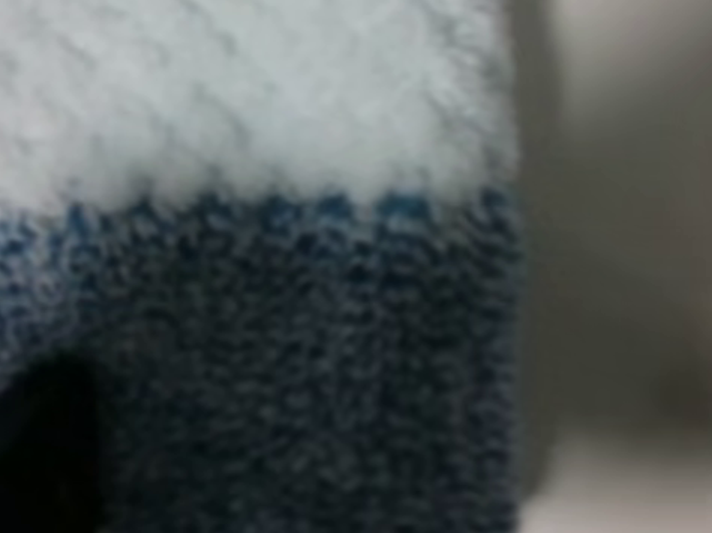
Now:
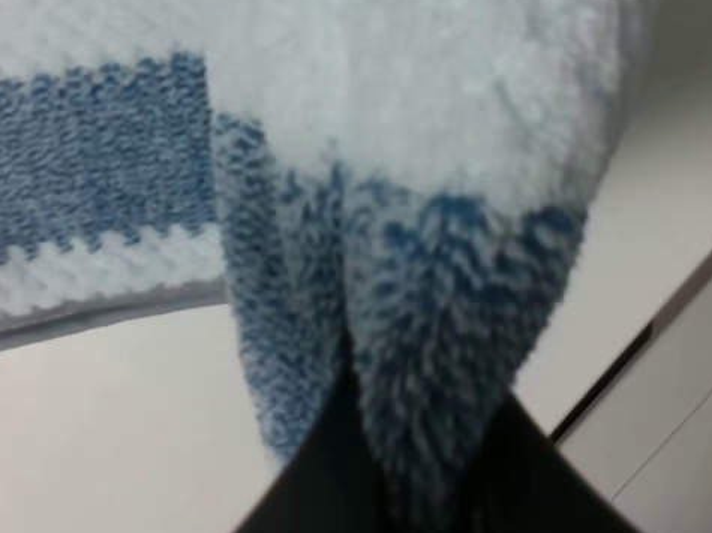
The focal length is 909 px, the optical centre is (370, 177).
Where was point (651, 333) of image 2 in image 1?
out of view
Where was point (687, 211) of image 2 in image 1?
out of view
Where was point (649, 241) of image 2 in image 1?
out of view
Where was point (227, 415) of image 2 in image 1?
out of view
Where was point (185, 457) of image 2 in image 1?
out of view
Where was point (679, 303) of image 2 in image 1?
out of view
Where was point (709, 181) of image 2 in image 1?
out of view
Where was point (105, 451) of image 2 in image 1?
out of view
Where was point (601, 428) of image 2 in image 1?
out of view
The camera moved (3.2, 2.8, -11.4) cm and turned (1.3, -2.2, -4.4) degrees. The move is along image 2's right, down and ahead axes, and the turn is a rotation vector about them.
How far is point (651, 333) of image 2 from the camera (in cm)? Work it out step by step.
Same point in image 1: out of view, so can't triangulate
Depth by eye ~ 24.5 cm
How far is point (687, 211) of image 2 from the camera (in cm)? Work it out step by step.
Same point in image 1: out of view, so can't triangulate
Depth by eye ~ 23.6 cm
